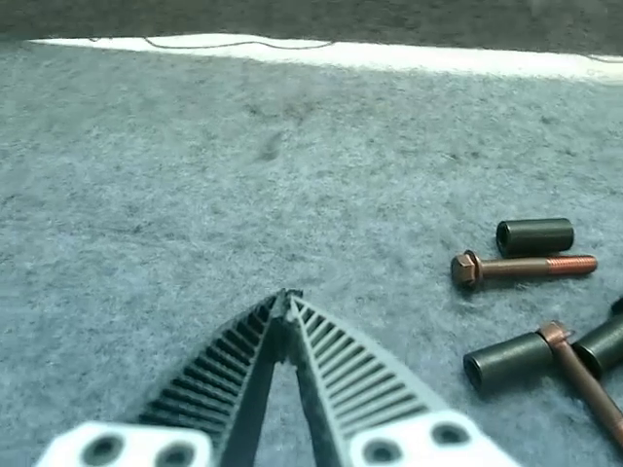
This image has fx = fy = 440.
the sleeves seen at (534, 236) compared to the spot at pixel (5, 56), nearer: sleeves seen at (534, 236)
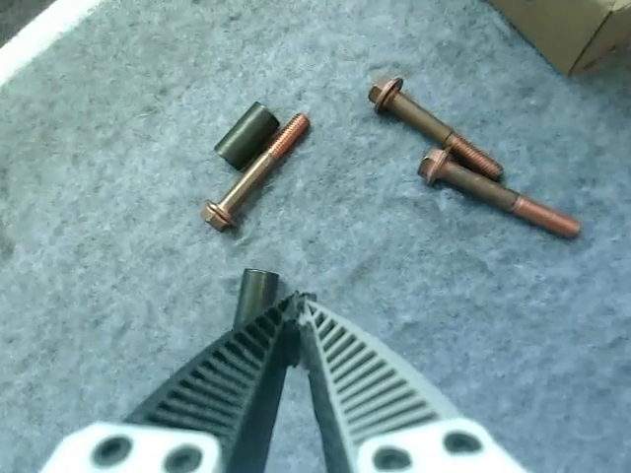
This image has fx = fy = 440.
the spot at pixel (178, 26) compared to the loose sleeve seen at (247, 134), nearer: loose sleeve seen at (247, 134)
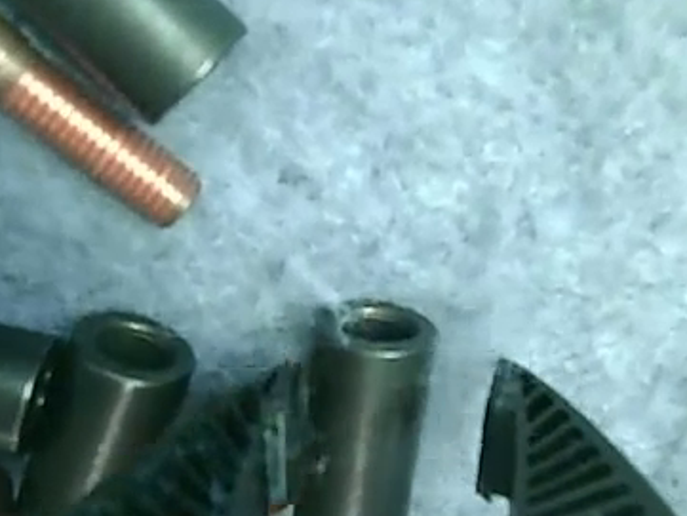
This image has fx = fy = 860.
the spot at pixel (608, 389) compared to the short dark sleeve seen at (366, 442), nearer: short dark sleeve seen at (366, 442)
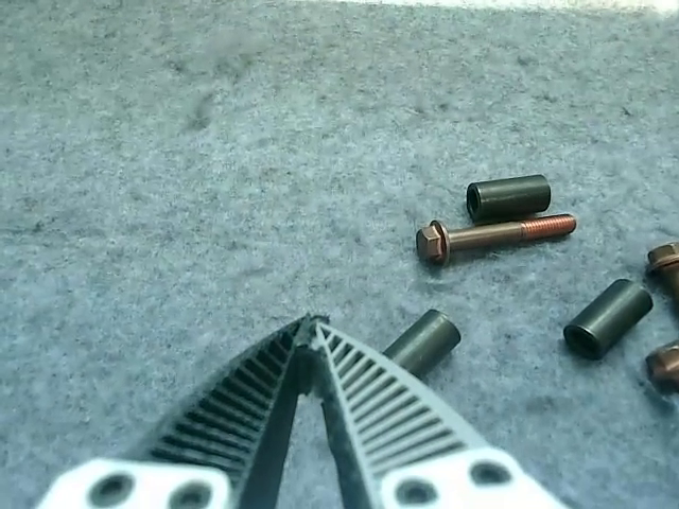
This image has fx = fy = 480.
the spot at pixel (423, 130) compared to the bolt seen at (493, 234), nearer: bolt seen at (493, 234)
